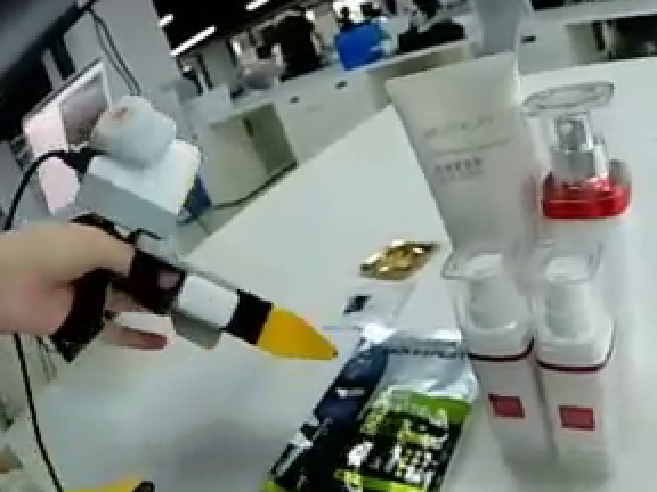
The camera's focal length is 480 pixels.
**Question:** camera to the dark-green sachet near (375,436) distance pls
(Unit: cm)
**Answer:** Around 27.6 centimetres.

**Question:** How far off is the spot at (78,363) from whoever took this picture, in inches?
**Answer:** Around 23.7 inches.

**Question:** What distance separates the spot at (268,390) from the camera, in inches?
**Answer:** Around 14.6 inches.

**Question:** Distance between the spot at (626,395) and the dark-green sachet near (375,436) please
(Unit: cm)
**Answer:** Around 15.0 centimetres.

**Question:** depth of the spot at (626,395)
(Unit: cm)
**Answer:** Around 21.9 centimetres.

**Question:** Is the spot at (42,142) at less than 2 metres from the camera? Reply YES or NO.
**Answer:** YES.

